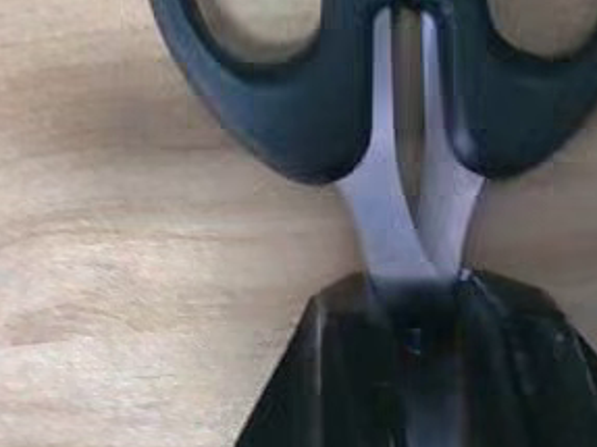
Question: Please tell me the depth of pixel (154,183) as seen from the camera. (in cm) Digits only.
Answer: 11.4

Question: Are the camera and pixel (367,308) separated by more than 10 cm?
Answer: No

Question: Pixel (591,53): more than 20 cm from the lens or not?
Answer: No

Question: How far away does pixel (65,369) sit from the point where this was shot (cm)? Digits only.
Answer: 11.5

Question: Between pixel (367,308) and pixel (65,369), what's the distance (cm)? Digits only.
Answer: 5.0

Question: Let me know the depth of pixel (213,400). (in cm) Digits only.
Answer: 11.3

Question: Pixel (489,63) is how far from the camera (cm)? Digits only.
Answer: 9.8

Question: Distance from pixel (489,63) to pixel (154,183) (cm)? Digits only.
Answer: 4.8

